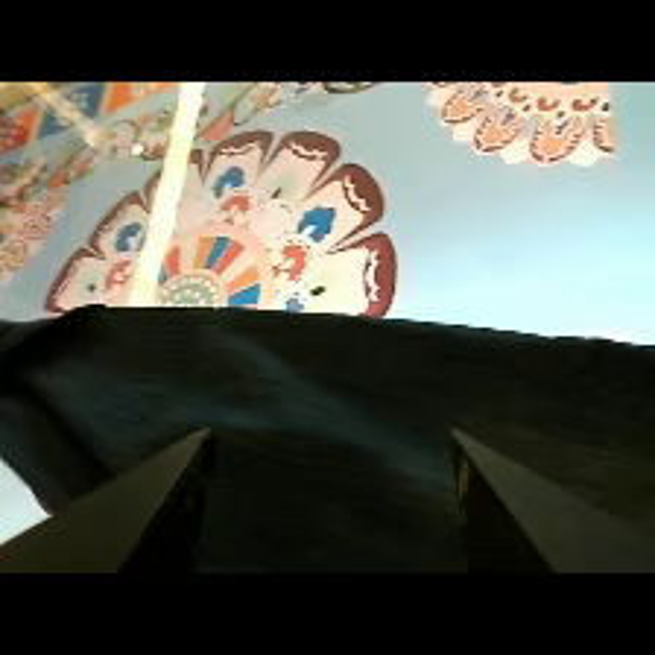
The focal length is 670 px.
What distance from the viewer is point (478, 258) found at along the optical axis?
0.561 meters

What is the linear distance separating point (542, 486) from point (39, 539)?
99 millimetres

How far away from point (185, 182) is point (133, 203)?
3.36 inches

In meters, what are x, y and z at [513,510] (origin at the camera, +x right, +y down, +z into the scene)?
(0.046, 0.030, 0.136)

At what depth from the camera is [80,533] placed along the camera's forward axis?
0.112m

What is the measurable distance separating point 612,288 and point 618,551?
435mm

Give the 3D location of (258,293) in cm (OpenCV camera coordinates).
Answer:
(-2.6, -7.0, 67.0)

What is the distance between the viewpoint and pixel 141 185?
0.862 m

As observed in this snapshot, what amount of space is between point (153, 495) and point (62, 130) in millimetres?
1022

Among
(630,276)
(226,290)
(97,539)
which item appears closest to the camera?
(97,539)

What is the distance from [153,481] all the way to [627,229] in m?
0.483

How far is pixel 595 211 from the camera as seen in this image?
1.728ft

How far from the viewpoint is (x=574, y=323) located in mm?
498

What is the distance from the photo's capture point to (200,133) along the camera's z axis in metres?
0.843

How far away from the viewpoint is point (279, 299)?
2.139 feet

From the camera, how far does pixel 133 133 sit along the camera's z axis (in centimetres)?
92.7

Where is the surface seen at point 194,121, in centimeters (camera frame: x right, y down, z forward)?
(-11.7, -31.2, 86.3)

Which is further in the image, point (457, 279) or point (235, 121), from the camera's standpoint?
point (235, 121)

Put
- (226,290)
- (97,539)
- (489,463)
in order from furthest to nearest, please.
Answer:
(226,290), (489,463), (97,539)

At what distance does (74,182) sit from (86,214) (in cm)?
8.2

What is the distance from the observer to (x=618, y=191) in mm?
524

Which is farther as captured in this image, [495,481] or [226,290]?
[226,290]

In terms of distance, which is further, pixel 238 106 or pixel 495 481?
pixel 238 106
